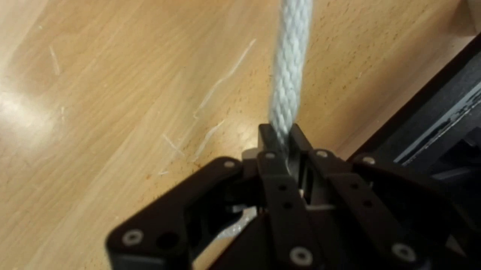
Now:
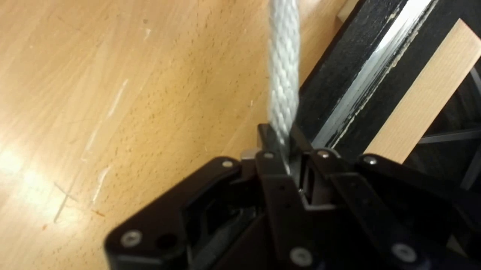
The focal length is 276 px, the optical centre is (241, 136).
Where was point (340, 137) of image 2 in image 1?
[451, 126]
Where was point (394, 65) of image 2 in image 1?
out of view
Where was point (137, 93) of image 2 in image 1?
[261, 55]
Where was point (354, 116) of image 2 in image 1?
[469, 109]
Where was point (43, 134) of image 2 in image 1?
[161, 89]
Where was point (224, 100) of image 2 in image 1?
[338, 70]
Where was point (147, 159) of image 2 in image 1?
[254, 120]
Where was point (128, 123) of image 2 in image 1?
[245, 85]
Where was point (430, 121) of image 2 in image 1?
out of view
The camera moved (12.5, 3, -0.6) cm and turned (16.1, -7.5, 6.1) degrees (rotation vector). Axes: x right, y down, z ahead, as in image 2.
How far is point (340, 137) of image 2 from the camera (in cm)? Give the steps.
In image 1: (451, 126)
Lens distortion: small
With the camera's turn undone = (451, 126) rotated by (-16.1, 7.5, -6.1) degrees = (522, 180)
Disparity in x = 522 − 340 = 182 px
Pixels from centre = 522 − 241 = 281 px
Depth = (focal length × move right − pixels from centre × move ahead) ÷ disparity = (276 × 12.5 − 281 × (-0.6)) ÷ 182 = (3450 − (-168.6)) ÷ 182 = 3618.6 ÷ 182 = 19.9 cm
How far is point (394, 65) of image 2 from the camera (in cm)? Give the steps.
In image 1: out of view, so can't triangulate
Estimated depth ≈ 19.6 cm
